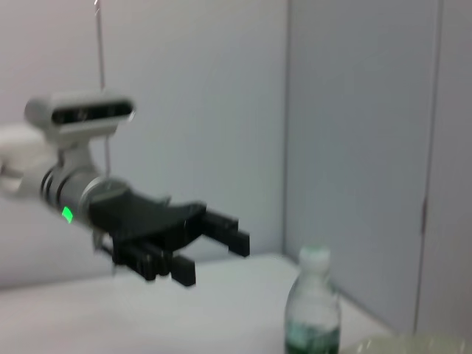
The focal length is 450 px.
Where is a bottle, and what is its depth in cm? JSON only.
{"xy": [312, 309], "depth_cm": 45.2}
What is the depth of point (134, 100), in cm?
78.2
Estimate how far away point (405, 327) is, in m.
0.62
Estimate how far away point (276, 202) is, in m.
0.93
